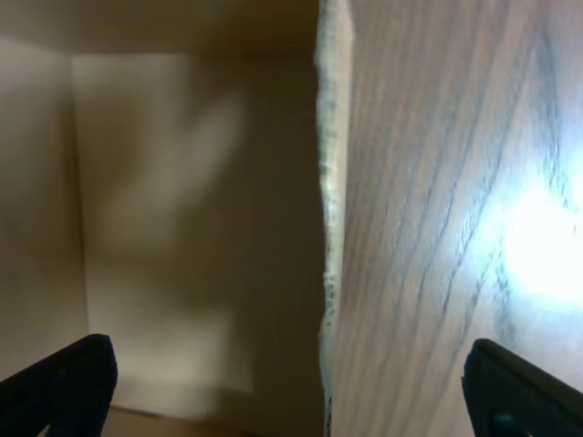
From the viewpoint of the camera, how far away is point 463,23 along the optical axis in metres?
0.149

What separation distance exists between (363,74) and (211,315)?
12.8cm

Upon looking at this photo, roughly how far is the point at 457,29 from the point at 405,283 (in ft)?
0.337

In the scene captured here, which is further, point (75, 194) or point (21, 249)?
point (75, 194)

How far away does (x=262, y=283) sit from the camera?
0.182m

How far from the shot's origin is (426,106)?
15.6 cm

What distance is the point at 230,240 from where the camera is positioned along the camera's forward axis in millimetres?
182

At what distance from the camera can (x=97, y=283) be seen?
0.655 ft

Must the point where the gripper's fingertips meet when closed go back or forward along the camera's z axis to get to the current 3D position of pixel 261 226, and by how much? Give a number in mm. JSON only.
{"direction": "forward", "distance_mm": 82}

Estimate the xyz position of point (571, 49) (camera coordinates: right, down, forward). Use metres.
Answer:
(0.102, -0.062, 0.144)

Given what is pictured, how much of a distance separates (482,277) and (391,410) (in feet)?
0.244

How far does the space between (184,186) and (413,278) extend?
110 mm

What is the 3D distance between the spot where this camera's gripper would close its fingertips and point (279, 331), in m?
0.091

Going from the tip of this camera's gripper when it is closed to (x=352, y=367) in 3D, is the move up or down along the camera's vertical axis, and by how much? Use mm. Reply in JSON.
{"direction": "down", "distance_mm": 34}

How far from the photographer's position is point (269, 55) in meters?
0.164

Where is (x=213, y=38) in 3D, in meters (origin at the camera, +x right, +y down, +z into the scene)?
(-0.033, -0.075, 0.164)

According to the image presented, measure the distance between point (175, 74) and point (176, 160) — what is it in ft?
0.124

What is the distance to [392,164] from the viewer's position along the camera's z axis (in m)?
0.162

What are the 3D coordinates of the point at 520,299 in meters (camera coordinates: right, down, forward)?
(0.094, 0.033, 0.162)

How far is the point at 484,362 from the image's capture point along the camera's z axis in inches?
3.46

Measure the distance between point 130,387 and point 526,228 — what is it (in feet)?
0.669

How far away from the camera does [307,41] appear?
0.160 metres

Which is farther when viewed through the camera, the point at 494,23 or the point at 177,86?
the point at 177,86

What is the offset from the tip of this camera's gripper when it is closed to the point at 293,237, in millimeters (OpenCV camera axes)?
(3, -26, 81)

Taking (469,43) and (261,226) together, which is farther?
(261,226)
